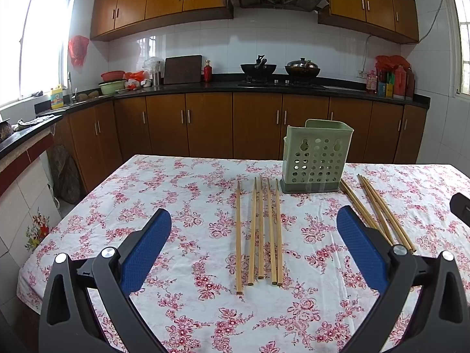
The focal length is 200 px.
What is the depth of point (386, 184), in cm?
43.2
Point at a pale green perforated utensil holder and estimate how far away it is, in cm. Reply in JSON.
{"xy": [316, 148], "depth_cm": 36.8}
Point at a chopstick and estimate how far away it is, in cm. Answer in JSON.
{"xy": [237, 249], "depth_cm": 26.1}
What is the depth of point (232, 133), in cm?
158.1
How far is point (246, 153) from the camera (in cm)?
164.3
